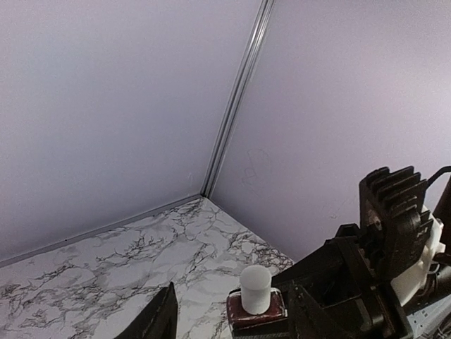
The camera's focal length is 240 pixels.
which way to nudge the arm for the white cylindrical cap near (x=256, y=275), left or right right
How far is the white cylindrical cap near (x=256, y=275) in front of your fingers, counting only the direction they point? 2.2 cm
